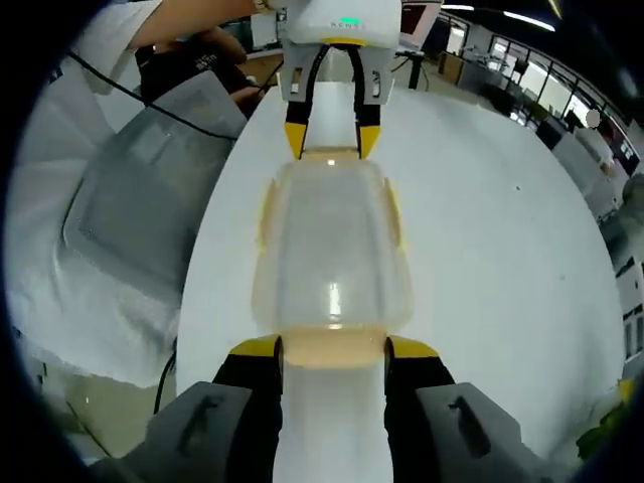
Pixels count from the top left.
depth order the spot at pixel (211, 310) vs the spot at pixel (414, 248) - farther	spot at pixel (414, 248)
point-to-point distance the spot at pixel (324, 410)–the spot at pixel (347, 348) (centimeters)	11
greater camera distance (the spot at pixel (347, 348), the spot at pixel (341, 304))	spot at pixel (341, 304)
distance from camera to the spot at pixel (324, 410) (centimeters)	16
